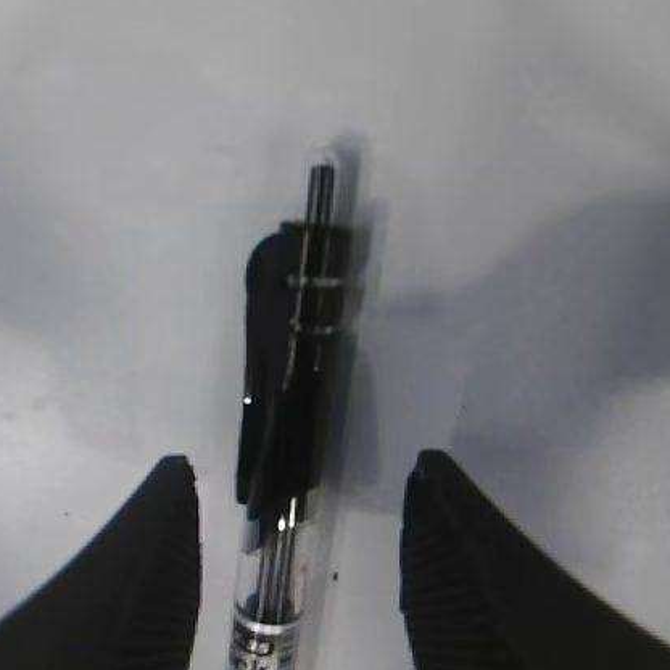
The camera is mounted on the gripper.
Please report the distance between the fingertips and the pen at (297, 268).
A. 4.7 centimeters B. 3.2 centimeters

B

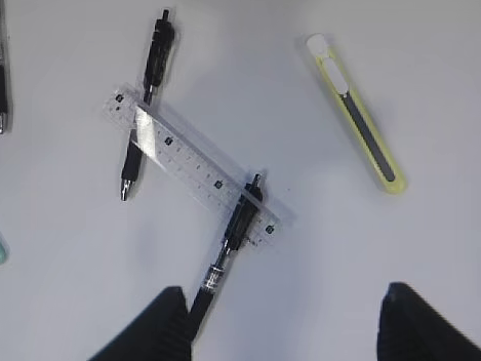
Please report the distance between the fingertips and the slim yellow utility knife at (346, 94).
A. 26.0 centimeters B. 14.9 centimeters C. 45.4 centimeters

A

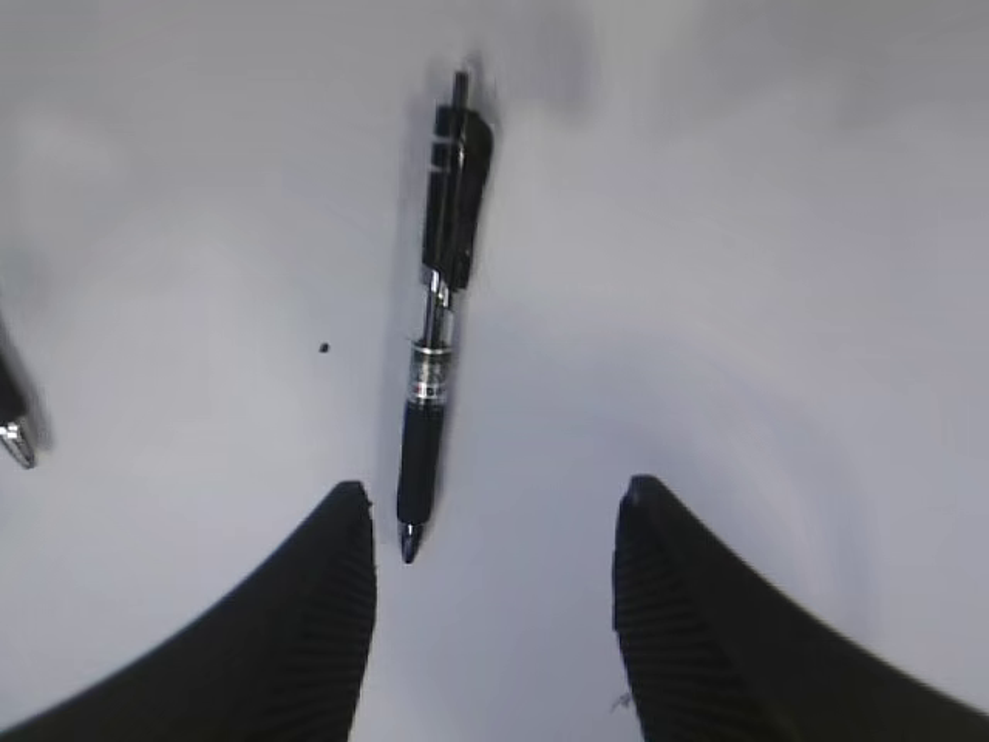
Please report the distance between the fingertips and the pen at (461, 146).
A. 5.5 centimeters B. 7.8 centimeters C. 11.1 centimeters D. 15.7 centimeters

C

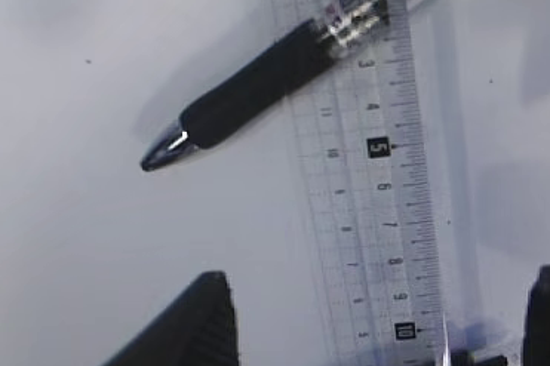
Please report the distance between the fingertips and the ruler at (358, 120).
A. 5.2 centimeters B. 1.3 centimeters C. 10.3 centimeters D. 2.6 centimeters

A

